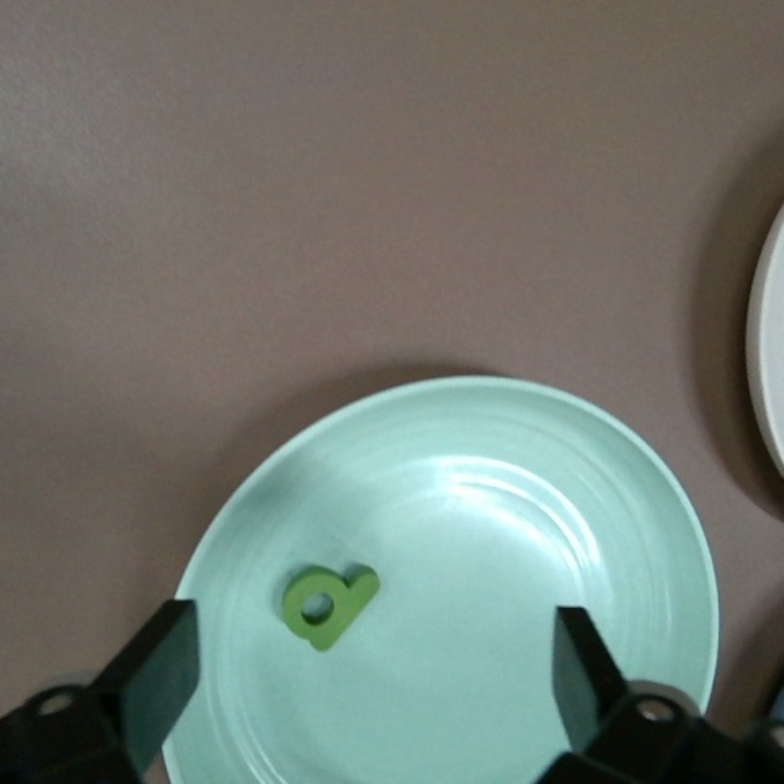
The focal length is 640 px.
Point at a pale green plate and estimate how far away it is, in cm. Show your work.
Pixel: (497, 498)
Edges: (183, 580), (714, 580)
Size in pixels = 714 − 183 = 531 px
True size ≈ 18.5 cm
Depth = focal length × true size / size in pixels = 640 × 18.5 / 531 = 22.3 cm
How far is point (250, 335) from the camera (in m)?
0.215
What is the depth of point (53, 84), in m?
0.195
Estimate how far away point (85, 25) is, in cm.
19.6
